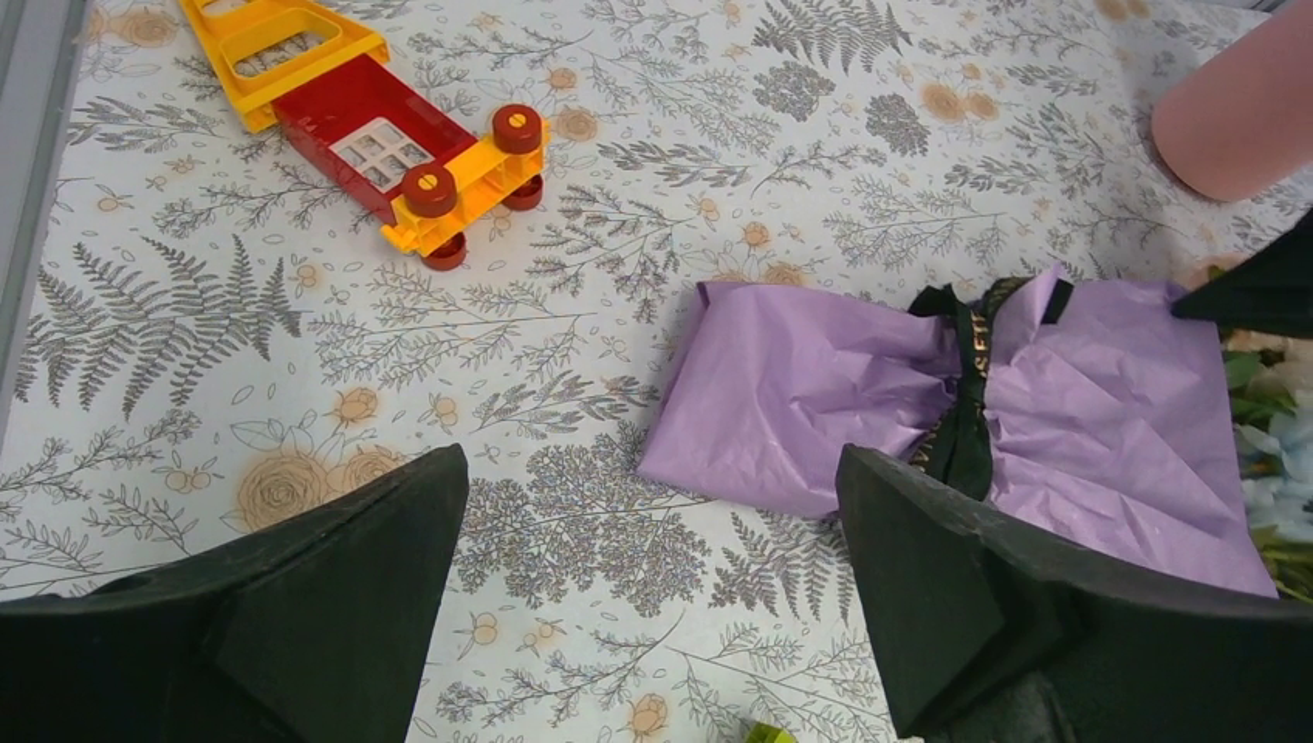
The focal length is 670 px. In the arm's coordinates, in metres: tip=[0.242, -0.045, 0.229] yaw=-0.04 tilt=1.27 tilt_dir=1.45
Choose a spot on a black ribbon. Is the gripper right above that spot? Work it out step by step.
Black ribbon: pixel (954, 457)
Spot straight below the gripper: (548, 568)
Offset right in the picture ~ 0.217 m
Offset up in the picture ~ 0.061 m
Picture right, in the arm's axes = (cos(yaw), sin(yaw)) = (cos(-0.04), sin(-0.04)) = (0.999, -0.040)
Picture up, in the arm's axes = (-sin(yaw), cos(yaw)) = (0.040, 0.999)
Move = offset right * picture right + offset up * picture up = 0.217 * (0.999, -0.040) + 0.061 * (0.040, 0.999) = (0.219, 0.052) m
Target = tip + move = (0.242, -0.045) + (0.219, 0.052) = (0.461, 0.007) m
Length of the move = sqrt(0.219**2 + 0.052**2) = 0.225 m
Lined up (within 0.02 m)? 0.225 >= 0.02, so no
